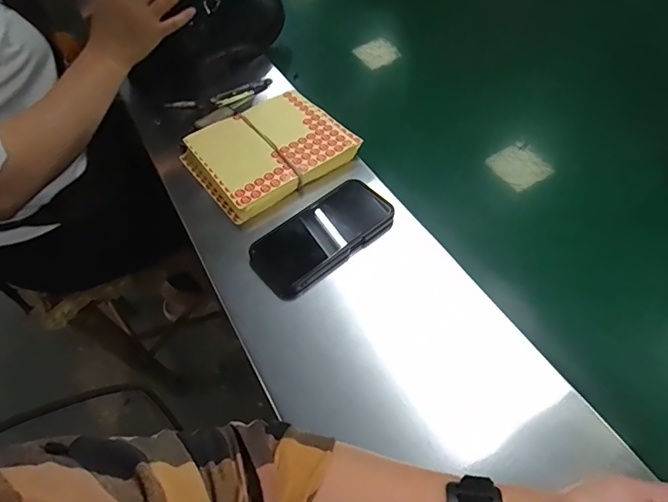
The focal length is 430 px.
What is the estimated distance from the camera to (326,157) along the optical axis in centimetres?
55.6

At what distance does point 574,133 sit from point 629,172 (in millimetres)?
232

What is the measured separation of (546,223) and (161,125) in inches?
55.73

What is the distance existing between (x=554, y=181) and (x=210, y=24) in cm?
132.5

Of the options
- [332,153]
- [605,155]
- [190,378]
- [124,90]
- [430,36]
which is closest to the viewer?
[332,153]

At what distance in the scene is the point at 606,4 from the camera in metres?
1.26

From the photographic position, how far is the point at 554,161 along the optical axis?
4.988ft

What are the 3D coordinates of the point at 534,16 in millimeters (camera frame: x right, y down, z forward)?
(596, -695, 1274)

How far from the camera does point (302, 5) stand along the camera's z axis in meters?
1.52

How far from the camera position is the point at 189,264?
2.789 ft

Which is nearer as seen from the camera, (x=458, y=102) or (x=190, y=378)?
(x=190, y=378)

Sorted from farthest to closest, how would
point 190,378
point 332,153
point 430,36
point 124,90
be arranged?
point 430,36 → point 190,378 → point 124,90 → point 332,153

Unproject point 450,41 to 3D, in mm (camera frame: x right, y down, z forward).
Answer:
(351, -633, 1297)

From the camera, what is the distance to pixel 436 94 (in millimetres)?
1403

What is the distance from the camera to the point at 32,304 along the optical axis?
0.78 m

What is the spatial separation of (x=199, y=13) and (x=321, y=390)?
66.9 centimetres

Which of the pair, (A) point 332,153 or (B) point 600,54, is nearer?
(A) point 332,153

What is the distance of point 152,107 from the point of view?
65.7cm

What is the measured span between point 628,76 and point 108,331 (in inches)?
64.84

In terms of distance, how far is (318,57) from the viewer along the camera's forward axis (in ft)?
5.52

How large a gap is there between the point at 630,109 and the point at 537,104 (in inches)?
11.50

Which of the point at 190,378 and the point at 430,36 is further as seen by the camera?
the point at 430,36

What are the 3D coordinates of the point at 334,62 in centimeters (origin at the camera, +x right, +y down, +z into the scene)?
(0.2, -75.9, 173.5)
